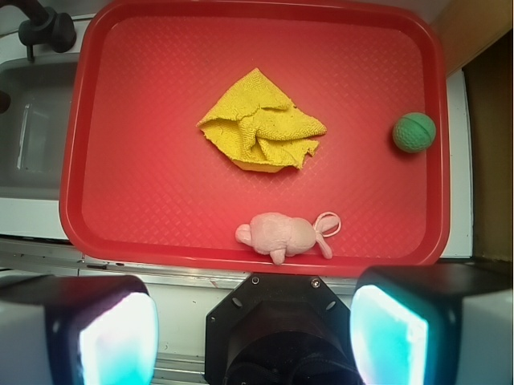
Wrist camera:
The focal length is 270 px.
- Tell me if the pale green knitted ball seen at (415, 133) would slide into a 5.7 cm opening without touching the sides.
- Yes.
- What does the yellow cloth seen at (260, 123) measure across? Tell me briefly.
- 11.6 cm
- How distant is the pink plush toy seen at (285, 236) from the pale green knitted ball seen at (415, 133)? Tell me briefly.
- Best guess: 16.9 cm.
